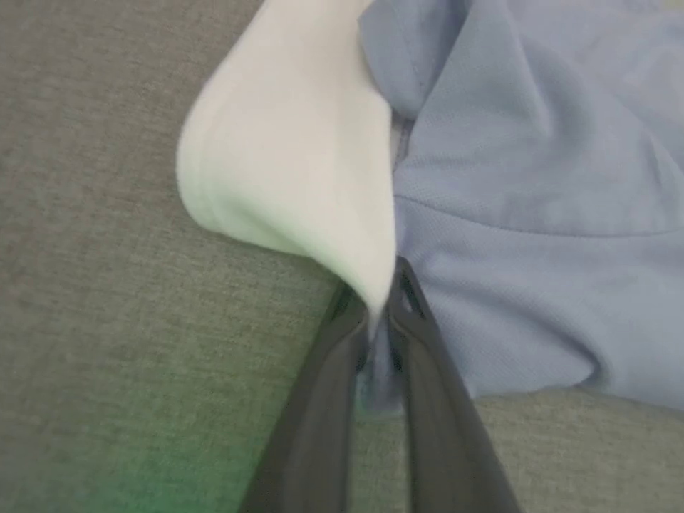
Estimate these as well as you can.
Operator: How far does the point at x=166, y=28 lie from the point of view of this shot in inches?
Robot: 4.7
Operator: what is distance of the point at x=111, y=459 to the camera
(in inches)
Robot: 3.2
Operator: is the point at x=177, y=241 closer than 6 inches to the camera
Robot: yep
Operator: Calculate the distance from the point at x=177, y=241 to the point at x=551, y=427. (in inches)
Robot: 4.7
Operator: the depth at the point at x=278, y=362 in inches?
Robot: 3.7
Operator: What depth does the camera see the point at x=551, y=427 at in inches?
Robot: 3.9
